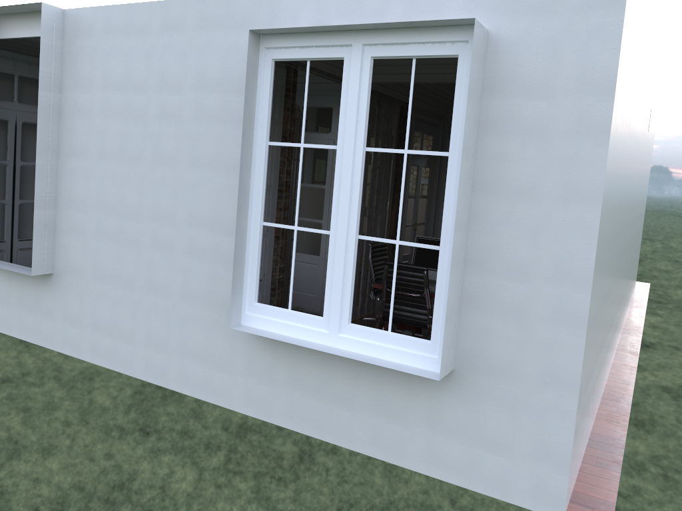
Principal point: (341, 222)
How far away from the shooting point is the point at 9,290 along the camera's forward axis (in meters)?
5.61

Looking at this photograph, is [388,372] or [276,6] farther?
[276,6]

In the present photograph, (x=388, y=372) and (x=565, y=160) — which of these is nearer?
(x=565, y=160)

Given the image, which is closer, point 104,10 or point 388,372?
point 388,372

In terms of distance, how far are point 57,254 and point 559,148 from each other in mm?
4292

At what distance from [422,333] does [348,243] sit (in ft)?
11.5

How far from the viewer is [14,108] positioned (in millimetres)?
6468

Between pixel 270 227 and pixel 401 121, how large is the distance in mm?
3006

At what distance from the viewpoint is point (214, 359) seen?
4420mm

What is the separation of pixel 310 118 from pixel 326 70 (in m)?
1.48

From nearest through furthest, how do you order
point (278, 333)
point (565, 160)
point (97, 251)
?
point (565, 160), point (278, 333), point (97, 251)

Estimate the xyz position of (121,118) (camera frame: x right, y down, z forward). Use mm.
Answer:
(-1786, -846, 4800)

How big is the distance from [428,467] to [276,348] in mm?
1282

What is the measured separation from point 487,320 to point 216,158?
2252 millimetres

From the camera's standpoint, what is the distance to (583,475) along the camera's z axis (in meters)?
3.77

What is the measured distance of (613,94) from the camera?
3.06 meters

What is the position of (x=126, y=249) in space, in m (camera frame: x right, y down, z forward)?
(-1.75, 0.22, 4.83)

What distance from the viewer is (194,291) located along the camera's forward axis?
4493 mm

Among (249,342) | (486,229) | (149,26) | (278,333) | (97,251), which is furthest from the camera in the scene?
(97,251)

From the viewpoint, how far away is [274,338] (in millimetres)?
3847

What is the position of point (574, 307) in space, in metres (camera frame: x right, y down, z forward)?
(1.26, 0.46, 3.19)

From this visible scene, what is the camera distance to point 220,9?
4.27m

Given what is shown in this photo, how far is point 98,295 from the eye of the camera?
5008mm
